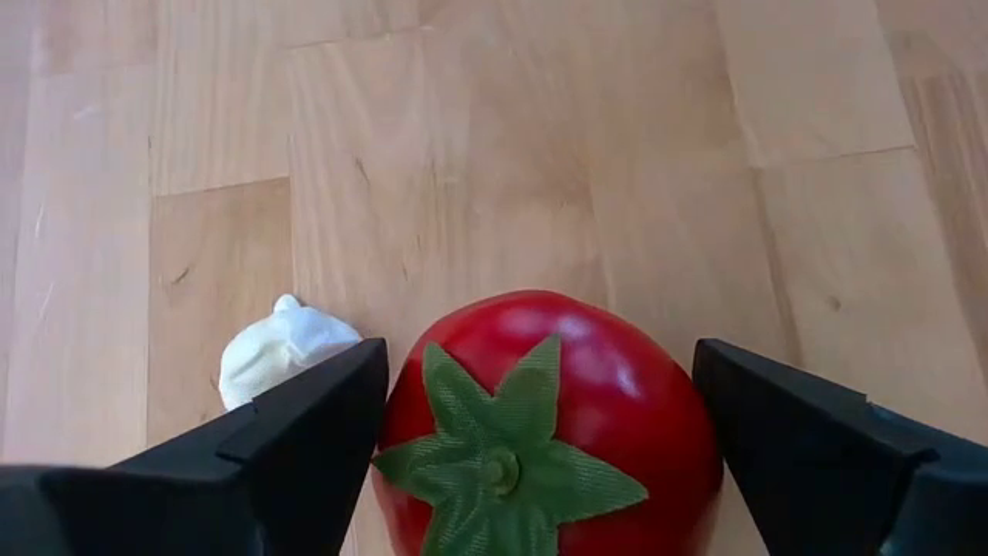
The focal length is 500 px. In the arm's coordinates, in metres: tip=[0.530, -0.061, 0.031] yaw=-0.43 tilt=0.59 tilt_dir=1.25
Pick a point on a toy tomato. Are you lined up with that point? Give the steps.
Toy tomato: at (548, 425)
Spot straight below the gripper: (544, 370)
Error right in the image ≈ 0.000 m
Error up in the image ≈ -0.011 m
Image right, in the arm's axes = (cos(yaw), sin(yaw)) = (cos(-0.43), sin(-0.43)) = (0.909, -0.417)
Image up, in the arm's axes = (-sin(yaw), cos(yaw)) = (0.417, 0.909)
Move = error right × image right + error up × image up = 0.000 × (0.909, -0.417) + (-0.011) × (0.417, 0.909) = (-0.005, -0.010) m
Goal = tip + move = (0.530, -0.061) + (-0.005, -0.010) = (0.525, -0.071) m
Length of the move = √((-0.005)² + (-0.010)²) = 0.011 m
Lined up (within 0.02 m)? 0.011 < 0.02, so yes
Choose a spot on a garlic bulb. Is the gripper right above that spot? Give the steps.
Garlic bulb: at (281, 349)
Spot straight below the gripper: (544, 370)
Error right in the image ≈ -0.060 m
Error up in the image ≈ 0.004 m
Image right, in the arm's axes = (cos(yaw), sin(yaw)) = (cos(-0.43), sin(-0.43)) = (0.909, -0.417)
Image up, in the arm's axes = (-sin(yaw), cos(yaw)) = (0.417, 0.909)
Move = error right × image right + error up × image up = -0.060 × (0.909, -0.417) + 0.004 × (0.417, 0.909) = (-0.053, 0.029) m
Goal = tip + move = (0.530, -0.061) + (-0.053, 0.029) = (0.477, -0.032) m
Length of the move = √((-0.053)² + 0.029²) = 0.060 m
Lined up (within 0.02 m)? 0.060 ≥ 0.02, so no
